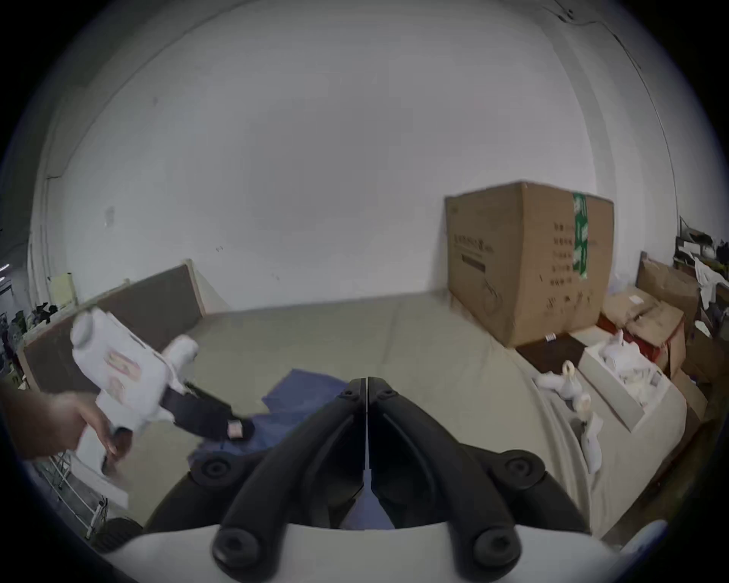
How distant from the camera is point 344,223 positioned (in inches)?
40.73

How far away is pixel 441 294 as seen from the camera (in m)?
1.07

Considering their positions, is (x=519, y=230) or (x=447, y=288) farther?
(x=447, y=288)

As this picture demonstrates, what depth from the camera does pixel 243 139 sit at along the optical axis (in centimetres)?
87.2

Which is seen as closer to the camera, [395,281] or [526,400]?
[526,400]

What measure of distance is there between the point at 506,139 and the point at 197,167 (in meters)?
1.82

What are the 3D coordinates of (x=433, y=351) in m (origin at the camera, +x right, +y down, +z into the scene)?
(0.210, 0.180, 0.614)

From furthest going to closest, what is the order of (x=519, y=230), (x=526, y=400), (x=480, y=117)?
(x=480, y=117)
(x=519, y=230)
(x=526, y=400)

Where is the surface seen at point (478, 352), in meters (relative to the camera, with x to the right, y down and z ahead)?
(0.339, 0.180, 0.570)

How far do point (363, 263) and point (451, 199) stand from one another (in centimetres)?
54.7

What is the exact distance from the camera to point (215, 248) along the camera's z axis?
3.484 ft

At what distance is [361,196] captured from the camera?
0.99m

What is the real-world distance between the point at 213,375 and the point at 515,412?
85.8 centimetres

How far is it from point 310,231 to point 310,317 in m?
0.43

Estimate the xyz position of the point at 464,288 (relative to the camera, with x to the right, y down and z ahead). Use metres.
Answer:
(0.450, -0.016, 0.906)

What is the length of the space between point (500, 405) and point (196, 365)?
0.97m

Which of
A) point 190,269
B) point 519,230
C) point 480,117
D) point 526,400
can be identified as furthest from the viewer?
point 190,269

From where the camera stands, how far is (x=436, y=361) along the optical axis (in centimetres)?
56.6

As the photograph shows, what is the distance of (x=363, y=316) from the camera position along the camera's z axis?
918mm

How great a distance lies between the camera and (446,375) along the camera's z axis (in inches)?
19.84

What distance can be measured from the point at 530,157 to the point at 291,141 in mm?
1361

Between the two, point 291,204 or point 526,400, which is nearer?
point 526,400

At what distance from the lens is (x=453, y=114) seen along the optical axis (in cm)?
82.5
